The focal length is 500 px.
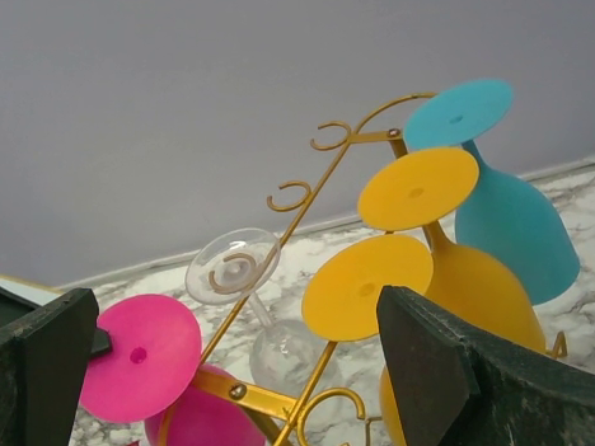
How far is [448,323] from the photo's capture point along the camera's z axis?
0.364 feet

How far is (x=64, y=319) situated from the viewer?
119 millimetres

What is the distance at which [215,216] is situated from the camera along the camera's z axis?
0.909m

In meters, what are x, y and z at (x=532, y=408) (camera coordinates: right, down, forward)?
(0.033, 0.026, 0.072)

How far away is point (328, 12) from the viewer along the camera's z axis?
0.665 metres

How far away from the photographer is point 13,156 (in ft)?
2.755

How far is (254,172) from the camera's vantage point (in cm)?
83.9

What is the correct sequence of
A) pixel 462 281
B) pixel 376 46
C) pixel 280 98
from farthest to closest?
pixel 280 98 > pixel 376 46 > pixel 462 281

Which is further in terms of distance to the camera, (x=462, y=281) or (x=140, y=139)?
(x=140, y=139)

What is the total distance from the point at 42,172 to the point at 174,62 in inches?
13.46

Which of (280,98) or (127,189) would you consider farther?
(127,189)

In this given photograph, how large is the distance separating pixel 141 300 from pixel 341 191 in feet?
1.959

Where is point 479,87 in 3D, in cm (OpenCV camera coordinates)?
(12.8, -9.6, 36.6)

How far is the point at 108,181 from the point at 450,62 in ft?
1.920

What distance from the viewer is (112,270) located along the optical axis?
102.1cm

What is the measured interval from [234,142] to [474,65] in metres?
0.367

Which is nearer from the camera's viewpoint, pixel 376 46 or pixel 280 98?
pixel 376 46

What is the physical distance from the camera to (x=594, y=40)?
676mm

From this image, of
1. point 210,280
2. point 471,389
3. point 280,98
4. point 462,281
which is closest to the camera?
point 471,389

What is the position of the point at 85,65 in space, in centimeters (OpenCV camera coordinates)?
(-31.5, -23.4, 72.4)

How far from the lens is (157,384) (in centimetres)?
25.7

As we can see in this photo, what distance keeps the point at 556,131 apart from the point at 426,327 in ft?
2.482

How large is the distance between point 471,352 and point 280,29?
0.655 metres
